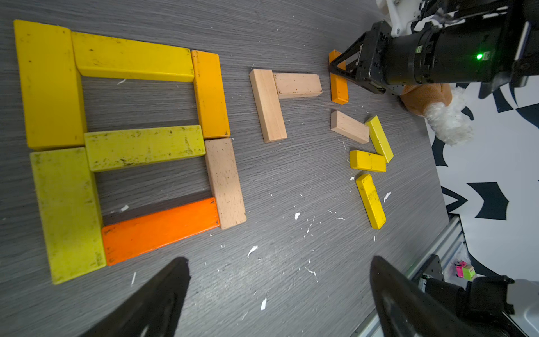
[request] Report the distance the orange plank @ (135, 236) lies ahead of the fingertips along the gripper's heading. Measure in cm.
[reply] Something like 5.2 cm.
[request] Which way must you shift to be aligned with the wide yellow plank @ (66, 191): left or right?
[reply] Looks like left.
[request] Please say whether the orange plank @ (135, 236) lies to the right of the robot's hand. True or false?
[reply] false
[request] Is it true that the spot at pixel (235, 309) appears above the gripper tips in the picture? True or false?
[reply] False.
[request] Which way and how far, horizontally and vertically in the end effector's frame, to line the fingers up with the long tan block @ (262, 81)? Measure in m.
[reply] Go 0.014 m left and 0.066 m up.
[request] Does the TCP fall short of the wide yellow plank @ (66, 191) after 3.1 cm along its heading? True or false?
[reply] true
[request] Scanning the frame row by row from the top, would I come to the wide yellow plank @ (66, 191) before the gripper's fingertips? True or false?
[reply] True.
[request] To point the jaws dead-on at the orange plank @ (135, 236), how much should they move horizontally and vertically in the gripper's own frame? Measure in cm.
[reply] You'd move 11.6 cm left and 3.5 cm down.
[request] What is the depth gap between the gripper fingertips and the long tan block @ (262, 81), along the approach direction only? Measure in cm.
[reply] Approximately 20.1 cm.
